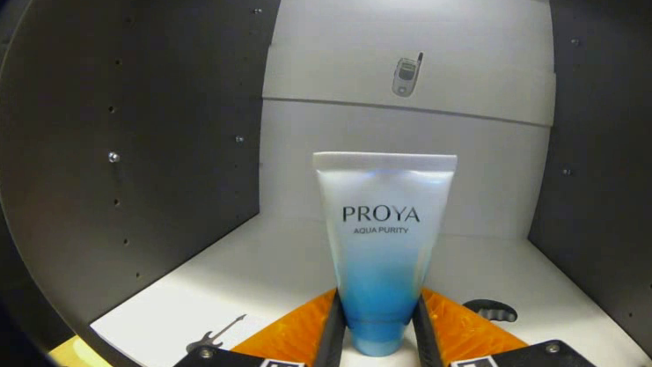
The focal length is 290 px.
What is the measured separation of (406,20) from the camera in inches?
10.07

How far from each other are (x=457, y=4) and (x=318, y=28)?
0.161 metres

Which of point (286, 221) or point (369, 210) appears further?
point (286, 221)

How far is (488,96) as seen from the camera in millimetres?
248

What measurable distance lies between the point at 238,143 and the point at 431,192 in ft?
0.781

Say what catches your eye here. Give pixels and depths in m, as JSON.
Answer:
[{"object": "cabinet", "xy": [164, 103], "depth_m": 0.176}, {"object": "tube", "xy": [383, 235], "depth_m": 0.093}]

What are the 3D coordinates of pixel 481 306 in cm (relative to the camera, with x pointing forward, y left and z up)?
(16.6, -10.5, -10.4)

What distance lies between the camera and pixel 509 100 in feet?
0.795

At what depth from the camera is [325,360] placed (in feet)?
0.266

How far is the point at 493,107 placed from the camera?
24.9cm

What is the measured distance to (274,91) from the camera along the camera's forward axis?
30.4 centimetres

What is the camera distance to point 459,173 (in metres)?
0.275

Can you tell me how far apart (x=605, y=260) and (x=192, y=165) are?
334 mm

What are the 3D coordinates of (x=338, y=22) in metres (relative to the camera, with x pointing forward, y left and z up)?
(0.274, -0.005, 0.204)

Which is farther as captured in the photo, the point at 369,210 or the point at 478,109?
the point at 478,109

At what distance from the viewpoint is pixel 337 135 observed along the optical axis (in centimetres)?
29.6

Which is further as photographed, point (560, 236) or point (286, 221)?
point (286, 221)

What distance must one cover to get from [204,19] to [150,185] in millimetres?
151
